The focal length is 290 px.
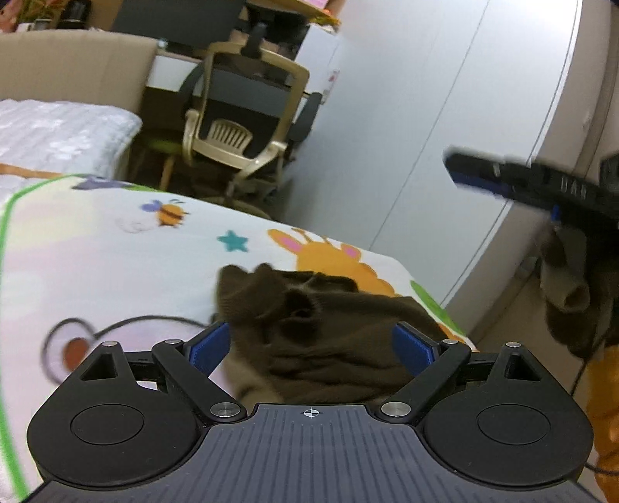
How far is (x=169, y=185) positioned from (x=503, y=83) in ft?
5.463

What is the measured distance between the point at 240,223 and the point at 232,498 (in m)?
0.434

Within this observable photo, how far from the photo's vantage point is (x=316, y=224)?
142.8 cm

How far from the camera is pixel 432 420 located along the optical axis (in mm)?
54

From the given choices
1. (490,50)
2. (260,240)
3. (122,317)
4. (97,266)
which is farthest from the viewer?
(490,50)

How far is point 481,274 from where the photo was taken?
32.50 inches

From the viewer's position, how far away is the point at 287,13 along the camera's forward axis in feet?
2.573

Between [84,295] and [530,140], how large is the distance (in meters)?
0.999

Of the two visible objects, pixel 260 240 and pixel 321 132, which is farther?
pixel 321 132

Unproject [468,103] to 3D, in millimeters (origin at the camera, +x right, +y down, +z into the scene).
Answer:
(528, -505, 764)

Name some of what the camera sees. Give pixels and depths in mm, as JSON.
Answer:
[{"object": "cartoon sheet", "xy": [116, 251], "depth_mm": 280}]

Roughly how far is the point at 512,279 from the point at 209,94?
5.266 ft

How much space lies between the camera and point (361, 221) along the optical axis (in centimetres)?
117.2

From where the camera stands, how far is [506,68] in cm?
62.6

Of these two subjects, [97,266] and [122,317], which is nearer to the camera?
[122,317]

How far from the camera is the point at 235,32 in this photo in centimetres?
125.7

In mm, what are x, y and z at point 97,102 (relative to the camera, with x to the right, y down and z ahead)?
(-891, -639, 844)

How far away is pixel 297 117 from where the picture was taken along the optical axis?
1063 millimetres
